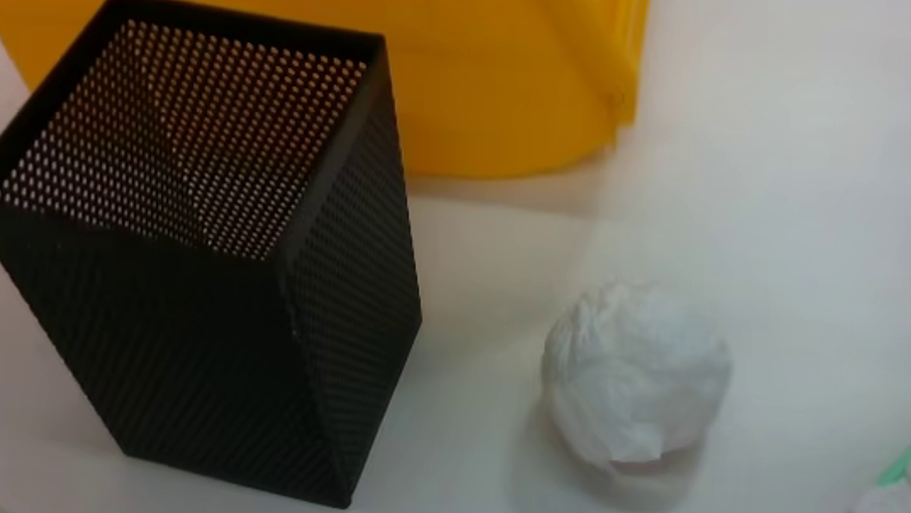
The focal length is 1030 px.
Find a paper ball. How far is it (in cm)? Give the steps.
Position in the image: (638, 374)
Opposite edges: (576, 453), (684, 302)
Span in pixels = √((684 − 576)² + (453 − 302)²) = 186 px
Actual span ≈ 5.0 cm
Depth = focal length × actual span / span in pixels = 1030 × 5.0 / 186 = 27.7 cm
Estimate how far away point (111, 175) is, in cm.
26.2
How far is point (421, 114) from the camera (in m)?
0.336
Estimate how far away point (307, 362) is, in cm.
23.4
